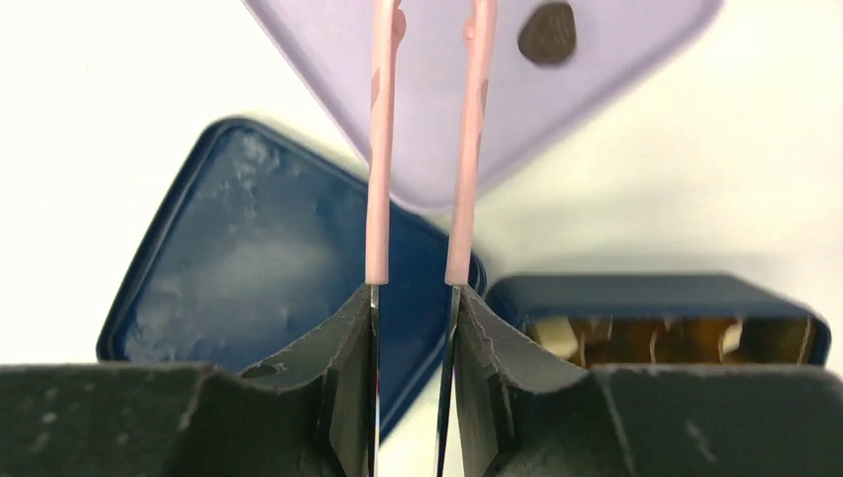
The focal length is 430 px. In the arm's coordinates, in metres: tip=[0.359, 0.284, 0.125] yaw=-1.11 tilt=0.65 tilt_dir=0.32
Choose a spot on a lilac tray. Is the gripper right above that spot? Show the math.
Lilac tray: at (630, 32)
Going straight down, the gripper lands at: (398, 222)
Gap right in the picture ≈ 0.133 m
Gap up in the picture ≈ 0.107 m
Picture right, in the arm's axes = (cos(yaw), sin(yaw)) = (cos(-1.11), sin(-1.11)) = (0.445, -0.896)
Picture up, in the arm's axes = (-sin(yaw), cos(yaw)) = (0.896, 0.445)
Move = gap right × picture right + gap up × picture up = 0.133 × (0.445, -0.896) + 0.107 × (0.896, 0.445) = (0.155, -0.072) m
Target = tip + move = (0.359, 0.284) + (0.155, -0.072) = (0.514, 0.212) m
Length of the move = √(0.155² + (-0.072)²) = 0.171 m
Lined up (within 0.02 m)? 0.171 ≥ 0.02, so no
